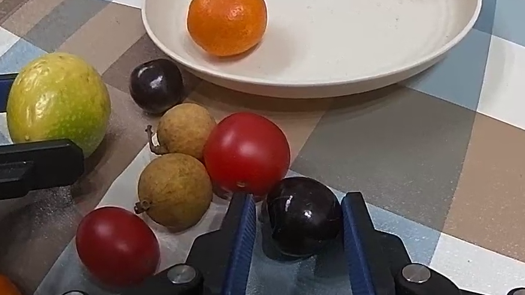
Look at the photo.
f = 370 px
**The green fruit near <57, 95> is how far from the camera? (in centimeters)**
Estimated at 11.7 cm.

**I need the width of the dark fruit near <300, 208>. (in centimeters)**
I'd put it at 2.5 cm.

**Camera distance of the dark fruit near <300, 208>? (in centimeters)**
I'd estimate 11.3 cm.

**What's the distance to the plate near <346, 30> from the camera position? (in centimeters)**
Approximately 19.7 cm.

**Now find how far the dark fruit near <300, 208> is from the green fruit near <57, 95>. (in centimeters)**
Estimated: 9.9 cm.

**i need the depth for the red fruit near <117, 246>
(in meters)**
Looks like 0.104 m.

